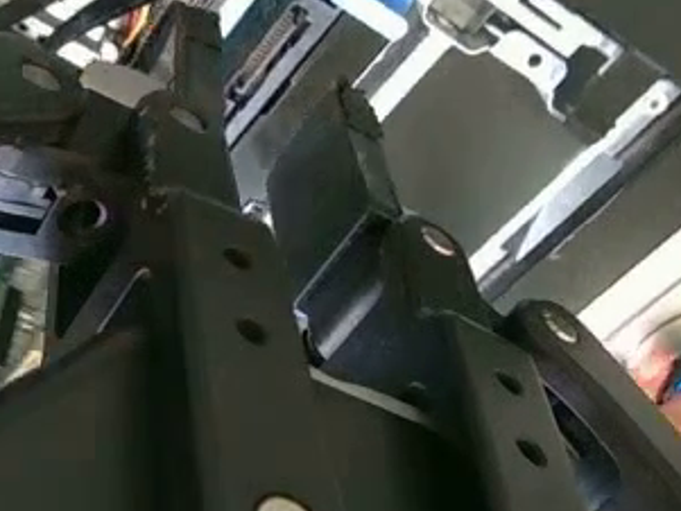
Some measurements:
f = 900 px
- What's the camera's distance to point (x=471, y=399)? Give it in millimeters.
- roughly 93mm
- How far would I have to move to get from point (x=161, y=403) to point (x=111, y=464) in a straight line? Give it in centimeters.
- roughly 0.7cm
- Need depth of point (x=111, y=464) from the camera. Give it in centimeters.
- roughly 7.0cm
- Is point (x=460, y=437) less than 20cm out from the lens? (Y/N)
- Y
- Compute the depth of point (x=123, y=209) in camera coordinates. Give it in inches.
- roughly 4.2in
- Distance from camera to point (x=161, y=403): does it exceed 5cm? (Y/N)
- Y
